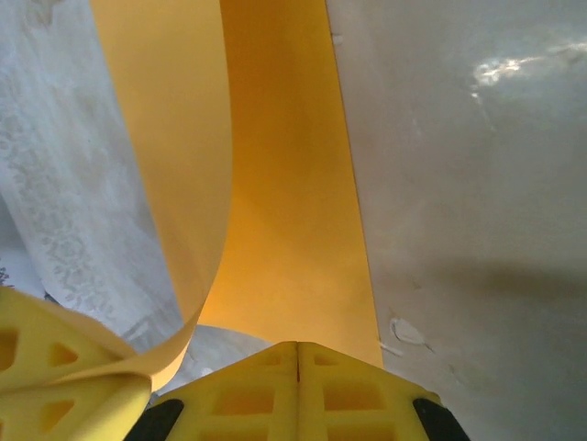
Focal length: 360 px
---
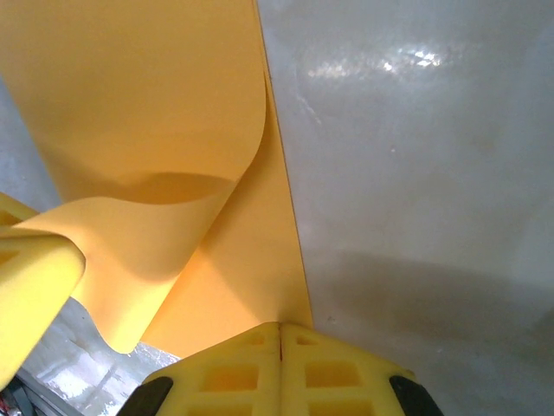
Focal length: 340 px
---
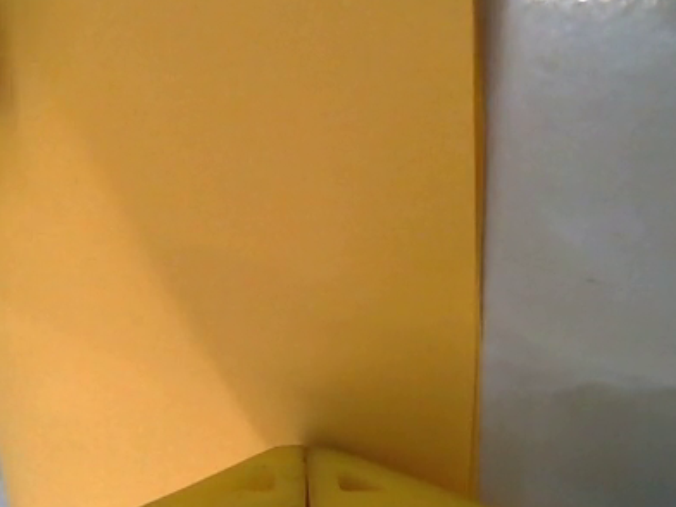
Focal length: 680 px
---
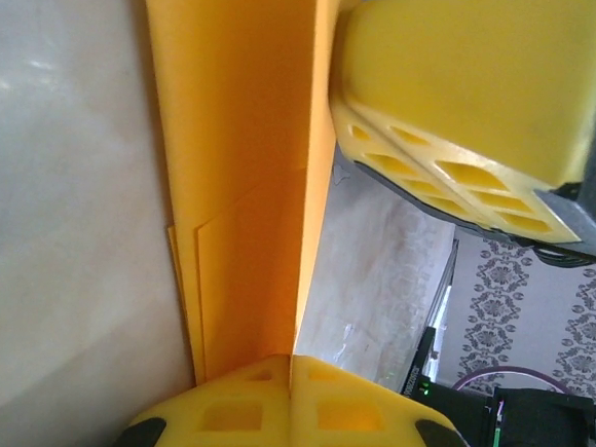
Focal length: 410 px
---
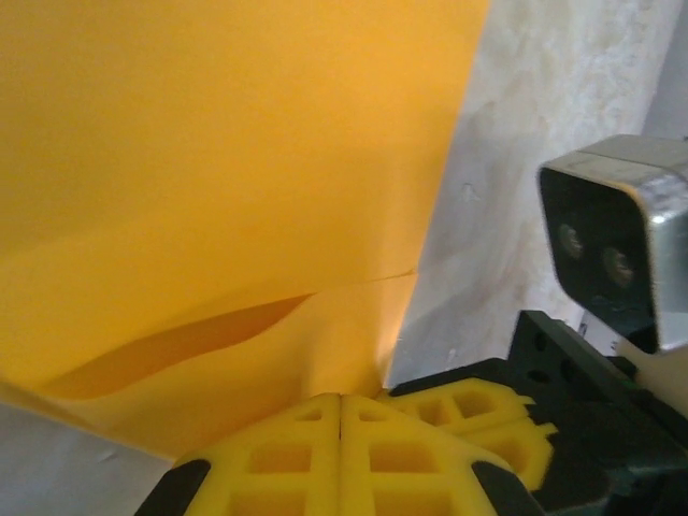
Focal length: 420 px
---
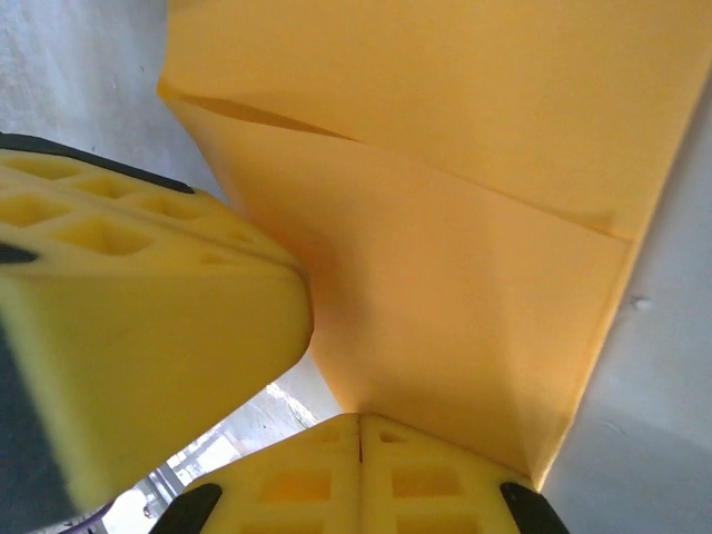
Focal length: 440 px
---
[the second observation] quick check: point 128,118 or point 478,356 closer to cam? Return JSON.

{"estimate": "point 478,356"}

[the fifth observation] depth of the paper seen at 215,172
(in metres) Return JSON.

{"estimate_m": 0.066}

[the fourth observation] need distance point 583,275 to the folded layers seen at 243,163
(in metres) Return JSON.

{"estimate_m": 0.653}

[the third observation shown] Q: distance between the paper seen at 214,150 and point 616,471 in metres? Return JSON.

{"estimate_m": 0.057}

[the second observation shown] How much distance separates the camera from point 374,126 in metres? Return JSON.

{"estimate_m": 0.059}

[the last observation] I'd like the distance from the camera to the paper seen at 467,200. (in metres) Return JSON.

{"estimate_m": 0.059}

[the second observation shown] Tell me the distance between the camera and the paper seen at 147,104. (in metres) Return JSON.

{"estimate_m": 0.085}

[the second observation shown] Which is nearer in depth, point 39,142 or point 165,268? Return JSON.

{"estimate": "point 165,268"}

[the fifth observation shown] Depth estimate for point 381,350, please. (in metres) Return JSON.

{"estimate_m": 0.124}

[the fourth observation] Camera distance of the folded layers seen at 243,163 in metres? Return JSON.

{"estimate_m": 0.065}

